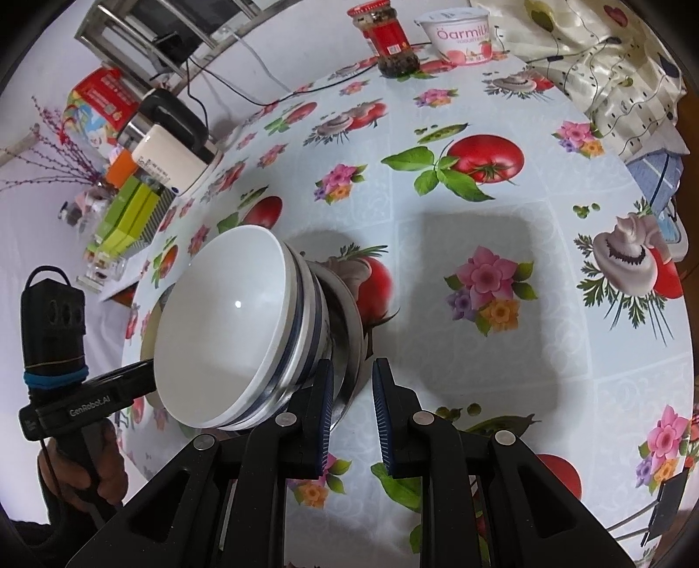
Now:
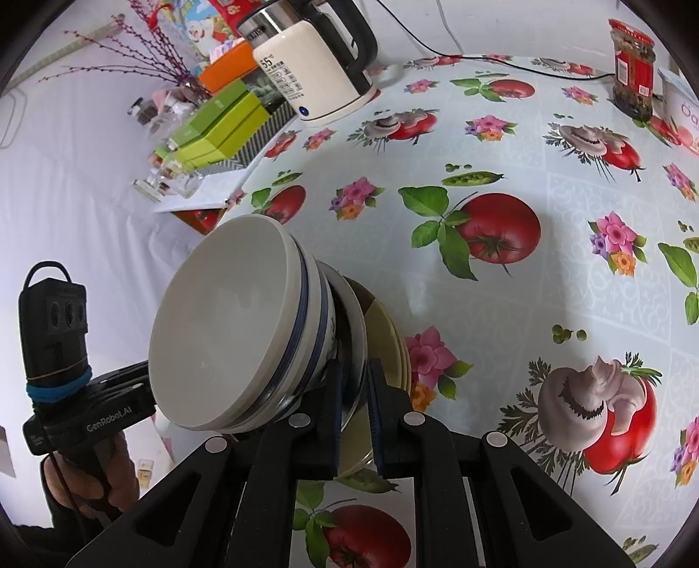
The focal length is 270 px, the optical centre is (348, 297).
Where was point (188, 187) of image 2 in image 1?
[118, 272]
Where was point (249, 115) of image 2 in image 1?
[145, 201]
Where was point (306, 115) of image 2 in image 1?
[177, 192]
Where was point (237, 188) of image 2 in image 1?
[145, 260]
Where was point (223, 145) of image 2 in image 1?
[132, 230]
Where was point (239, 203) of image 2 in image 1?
[147, 270]
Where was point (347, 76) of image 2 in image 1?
[194, 154]
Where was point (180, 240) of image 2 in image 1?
[124, 322]
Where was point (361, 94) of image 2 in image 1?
[208, 164]
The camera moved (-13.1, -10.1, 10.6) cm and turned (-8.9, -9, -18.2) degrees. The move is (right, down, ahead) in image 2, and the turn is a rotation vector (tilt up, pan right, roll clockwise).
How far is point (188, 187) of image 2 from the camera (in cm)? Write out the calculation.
Match in image 1: (118, 272)
Lens distortion: too large to triangulate
Estimated depth ≈ 57.2 cm
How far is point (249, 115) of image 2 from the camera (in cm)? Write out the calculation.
Match in image 1: (145, 201)
Lens distortion: too large to triangulate
Estimated depth ≈ 43.4 cm
